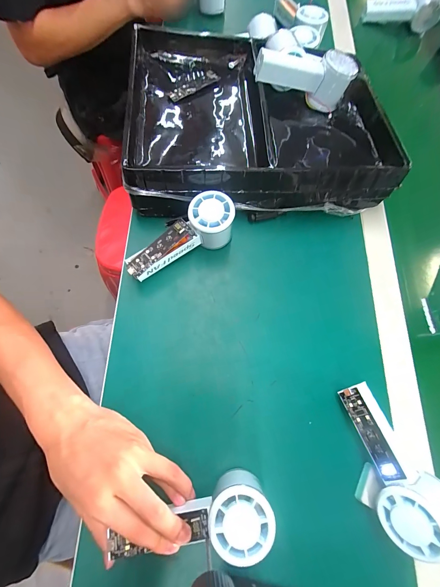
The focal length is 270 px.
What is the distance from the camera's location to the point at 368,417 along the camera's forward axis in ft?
0.96

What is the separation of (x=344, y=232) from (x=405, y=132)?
580 millimetres

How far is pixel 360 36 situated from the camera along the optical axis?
0.60 metres

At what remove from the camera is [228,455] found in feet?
1.08

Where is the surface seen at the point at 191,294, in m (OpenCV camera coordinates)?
(-0.038, 0.002, 0.357)

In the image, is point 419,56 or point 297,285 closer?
point 297,285

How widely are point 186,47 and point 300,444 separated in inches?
24.25

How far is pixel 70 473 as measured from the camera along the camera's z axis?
0.23 meters

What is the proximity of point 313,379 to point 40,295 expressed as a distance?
1089 mm

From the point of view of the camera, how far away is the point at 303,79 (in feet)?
1.31

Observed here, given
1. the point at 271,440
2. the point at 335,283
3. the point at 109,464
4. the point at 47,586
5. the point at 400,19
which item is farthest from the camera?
the point at 47,586

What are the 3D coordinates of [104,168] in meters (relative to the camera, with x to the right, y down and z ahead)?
(-0.392, -0.424, 0.900)

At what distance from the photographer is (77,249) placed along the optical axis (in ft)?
3.79

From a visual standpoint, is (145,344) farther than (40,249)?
No

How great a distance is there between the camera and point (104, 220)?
0.70m

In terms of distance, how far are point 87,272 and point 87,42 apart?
770 mm

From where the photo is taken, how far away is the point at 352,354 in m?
0.35

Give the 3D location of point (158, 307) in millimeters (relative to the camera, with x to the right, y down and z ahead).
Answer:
(-80, 18, 348)

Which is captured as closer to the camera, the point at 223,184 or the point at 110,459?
the point at 110,459

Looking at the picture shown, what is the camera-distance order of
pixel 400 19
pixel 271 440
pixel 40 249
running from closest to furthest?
1. pixel 271 440
2. pixel 400 19
3. pixel 40 249

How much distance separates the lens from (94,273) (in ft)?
3.71

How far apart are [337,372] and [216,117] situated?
0.40 m

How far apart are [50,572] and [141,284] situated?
1.00m
